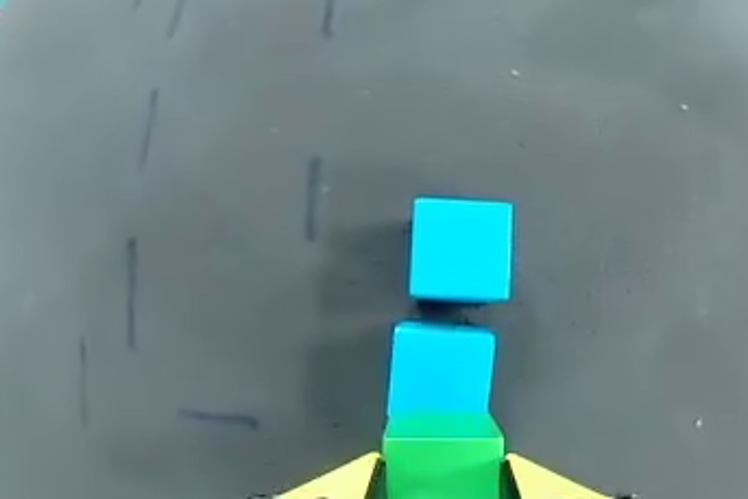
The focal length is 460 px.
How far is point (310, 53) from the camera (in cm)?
17.1
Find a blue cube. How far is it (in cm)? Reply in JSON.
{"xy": [461, 238], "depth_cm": 13.7}
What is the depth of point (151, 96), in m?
0.17
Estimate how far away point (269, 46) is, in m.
0.17
